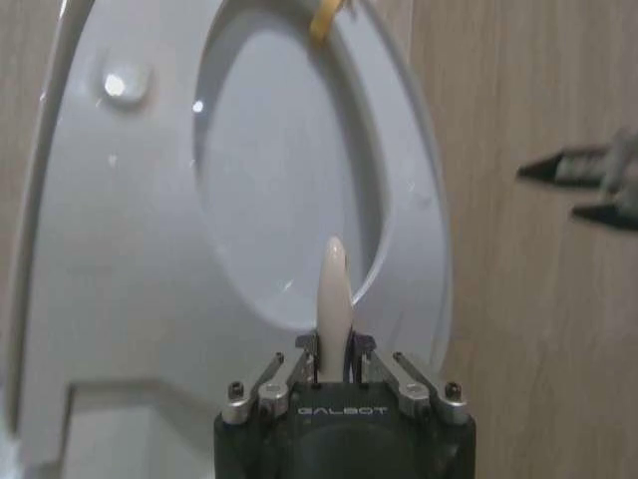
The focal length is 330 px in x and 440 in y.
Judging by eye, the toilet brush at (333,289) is 7.4 in from the camera.
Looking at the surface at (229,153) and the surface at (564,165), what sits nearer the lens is the surface at (564,165).
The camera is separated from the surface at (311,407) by 4.8 in.
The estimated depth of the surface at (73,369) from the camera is 8.4 in.
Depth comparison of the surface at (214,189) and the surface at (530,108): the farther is the surface at (530,108).
